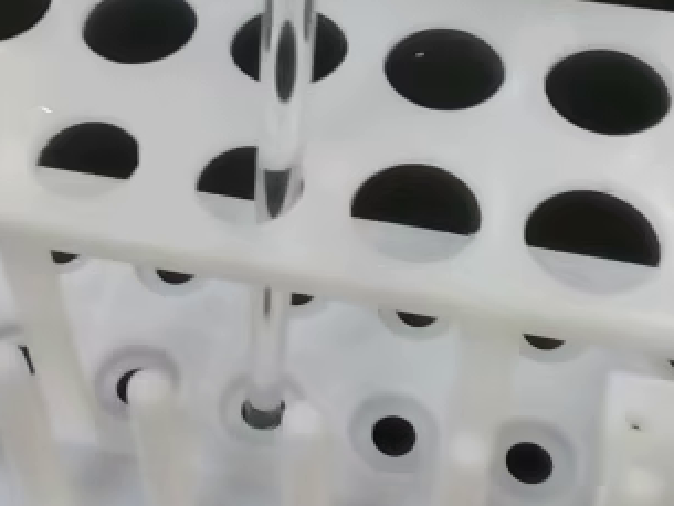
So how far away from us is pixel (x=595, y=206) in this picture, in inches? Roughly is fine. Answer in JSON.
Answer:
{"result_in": 13}
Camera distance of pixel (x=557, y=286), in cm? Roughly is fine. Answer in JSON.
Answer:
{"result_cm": 21}
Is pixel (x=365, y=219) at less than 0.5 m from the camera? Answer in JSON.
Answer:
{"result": true}
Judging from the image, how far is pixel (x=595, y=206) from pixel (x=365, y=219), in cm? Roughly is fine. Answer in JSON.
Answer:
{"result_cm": 6}
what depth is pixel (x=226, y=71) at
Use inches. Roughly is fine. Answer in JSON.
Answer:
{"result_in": 9}
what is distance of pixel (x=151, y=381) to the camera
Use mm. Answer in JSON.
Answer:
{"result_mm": 226}
